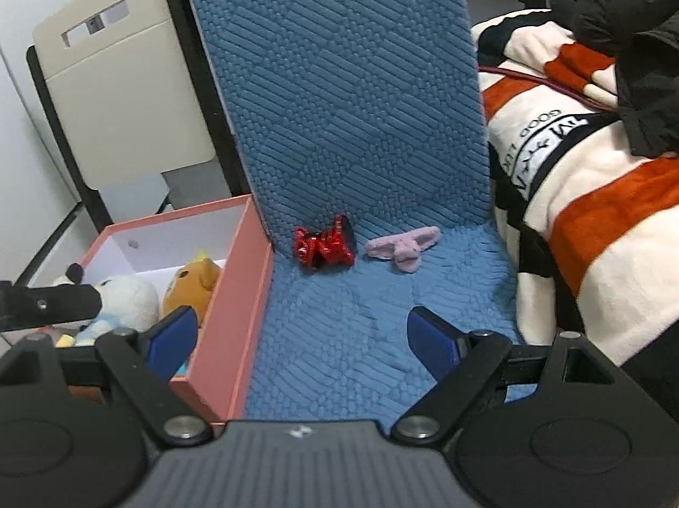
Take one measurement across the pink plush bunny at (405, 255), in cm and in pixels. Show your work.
Real size ≈ 5.6 cm
Edge pixels: (400, 233), (410, 272)
Size in pixels = √((410 - 400)² + (272 - 233)²) = 40 px
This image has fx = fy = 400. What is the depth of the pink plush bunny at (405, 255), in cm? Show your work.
Distance = focal length × real size / size in pixels = 400 × 5.6 / 40 = 56.0 cm
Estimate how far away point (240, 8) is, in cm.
46.6
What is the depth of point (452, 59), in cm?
45.1
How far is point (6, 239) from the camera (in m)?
0.62
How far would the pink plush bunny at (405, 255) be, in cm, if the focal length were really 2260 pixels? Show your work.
Distance = focal length × real size / size in pixels = 2260 × 5.6 / 40 = 316.4 cm
